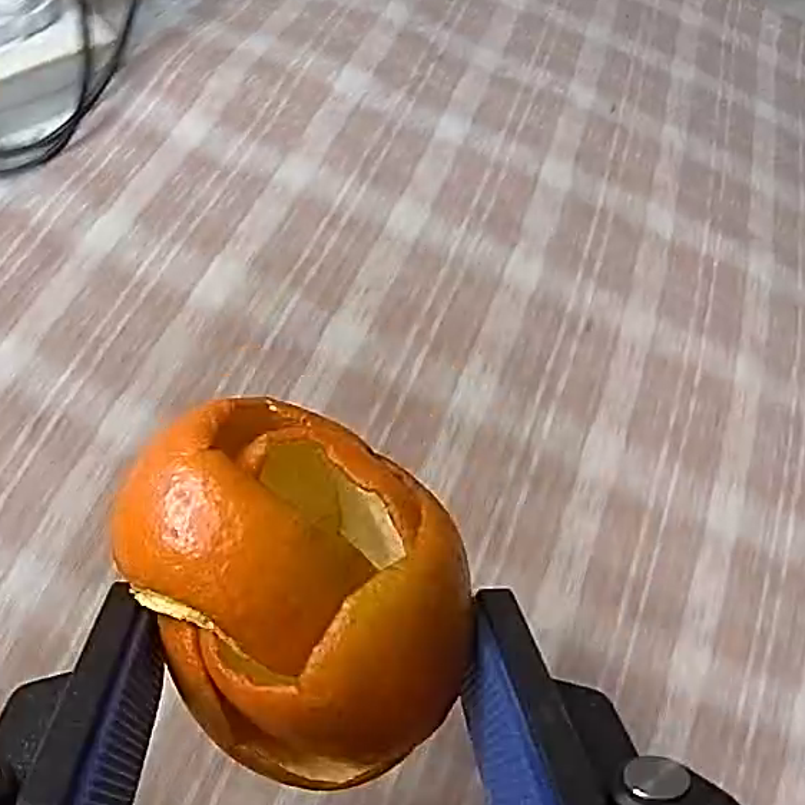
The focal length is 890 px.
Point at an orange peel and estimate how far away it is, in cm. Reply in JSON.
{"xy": [294, 592], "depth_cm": 9.9}
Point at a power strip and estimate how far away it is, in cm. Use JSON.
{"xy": [0, 0], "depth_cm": 24.9}
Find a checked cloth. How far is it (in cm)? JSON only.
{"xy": [658, 285], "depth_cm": 25.6}
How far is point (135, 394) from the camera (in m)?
0.219
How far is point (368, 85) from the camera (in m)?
0.288
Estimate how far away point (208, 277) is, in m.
0.241
